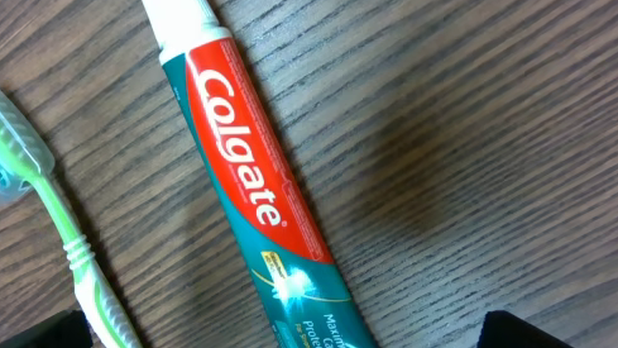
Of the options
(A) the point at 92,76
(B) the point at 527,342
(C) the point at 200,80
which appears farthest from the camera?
(A) the point at 92,76

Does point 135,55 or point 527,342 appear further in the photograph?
point 135,55

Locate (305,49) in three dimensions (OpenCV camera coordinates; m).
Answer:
(-0.001, -0.037, 0.125)

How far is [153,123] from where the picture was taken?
132 mm

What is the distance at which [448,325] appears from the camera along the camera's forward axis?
13.9cm

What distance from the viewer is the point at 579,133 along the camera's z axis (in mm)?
125

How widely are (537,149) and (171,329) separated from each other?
136 millimetres

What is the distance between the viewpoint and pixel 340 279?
13.1 cm

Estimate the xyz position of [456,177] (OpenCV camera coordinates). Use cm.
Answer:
(4.5, 0.1, 13.0)

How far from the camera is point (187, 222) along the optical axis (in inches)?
5.42

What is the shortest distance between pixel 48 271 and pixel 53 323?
8.1 cm

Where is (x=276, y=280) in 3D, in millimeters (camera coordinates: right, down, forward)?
(-10, 32, 123)

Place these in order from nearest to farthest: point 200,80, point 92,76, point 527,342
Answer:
point 527,342 < point 200,80 < point 92,76

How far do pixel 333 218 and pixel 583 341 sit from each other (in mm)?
90

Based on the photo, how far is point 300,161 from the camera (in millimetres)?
131

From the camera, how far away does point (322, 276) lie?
126mm

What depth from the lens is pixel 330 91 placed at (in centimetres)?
12.7

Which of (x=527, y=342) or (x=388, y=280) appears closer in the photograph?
(x=527, y=342)

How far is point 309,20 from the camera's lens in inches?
4.84

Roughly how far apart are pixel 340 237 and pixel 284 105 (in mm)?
46

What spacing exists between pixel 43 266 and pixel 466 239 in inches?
5.92

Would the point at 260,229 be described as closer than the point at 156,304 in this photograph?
Yes

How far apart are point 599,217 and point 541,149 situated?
0.028 meters
